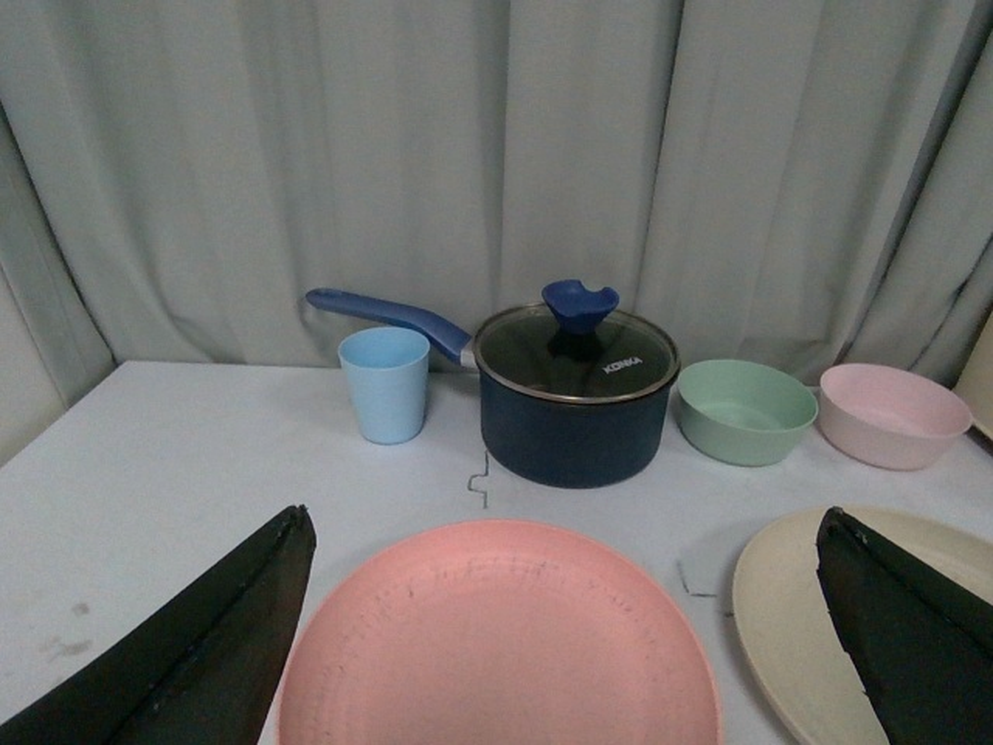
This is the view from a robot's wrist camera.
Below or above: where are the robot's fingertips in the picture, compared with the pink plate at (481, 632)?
above
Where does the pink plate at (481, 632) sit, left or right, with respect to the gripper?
left
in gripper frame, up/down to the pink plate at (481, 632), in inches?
10.1 down
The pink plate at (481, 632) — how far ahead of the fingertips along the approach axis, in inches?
6.9
